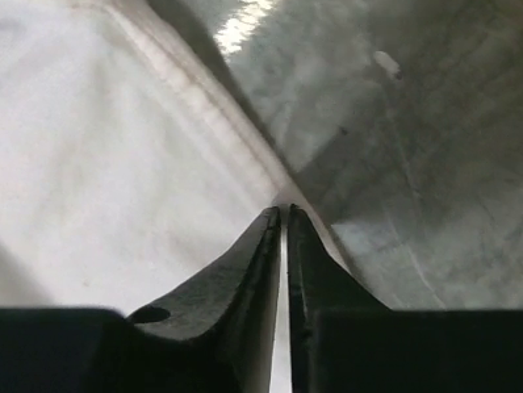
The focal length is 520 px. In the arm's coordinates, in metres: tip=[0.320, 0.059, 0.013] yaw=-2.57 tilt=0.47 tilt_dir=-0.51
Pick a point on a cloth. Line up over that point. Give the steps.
Cloth: at (62, 161)
Where the gripper would land: (286, 218)
Gap right in the image: about -0.071 m
Gap up in the image: about 0.011 m
Image right, in the arm's axes = (cos(yaw), sin(yaw)) = (cos(-2.57), sin(-2.57)) = (-0.841, -0.541)
Image up, in the arm's axes = (-sin(yaw), cos(yaw)) = (0.541, -0.841)
Move = gap right * image right + gap up * image up = -0.071 * (-0.841, -0.541) + 0.011 * (0.541, -0.841) = (0.066, 0.029) m
Target = tip + move = (0.320, 0.059) + (0.066, 0.029) = (0.386, 0.088) m
Distance to move = sqrt(0.066^2 + 0.029^2) = 0.072 m
Already lined up (within 0.02 m)? 0.072 >= 0.02, so no
